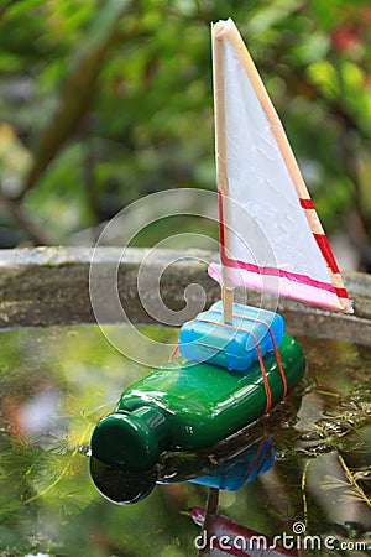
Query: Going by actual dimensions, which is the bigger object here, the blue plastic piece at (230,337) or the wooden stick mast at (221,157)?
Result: That's the wooden stick mast.
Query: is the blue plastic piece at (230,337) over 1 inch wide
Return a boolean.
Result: true
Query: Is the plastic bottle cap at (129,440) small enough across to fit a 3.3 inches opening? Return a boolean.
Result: true
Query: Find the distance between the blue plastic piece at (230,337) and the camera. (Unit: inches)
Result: About 32.1 inches from the camera.
